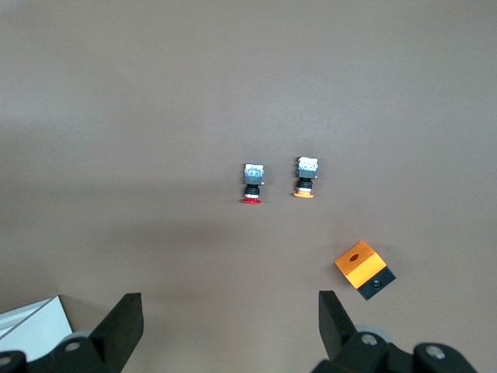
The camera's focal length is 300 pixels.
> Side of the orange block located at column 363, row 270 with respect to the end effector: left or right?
right
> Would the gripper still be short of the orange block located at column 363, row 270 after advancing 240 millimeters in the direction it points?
Yes.
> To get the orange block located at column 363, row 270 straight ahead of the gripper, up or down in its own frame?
Down.
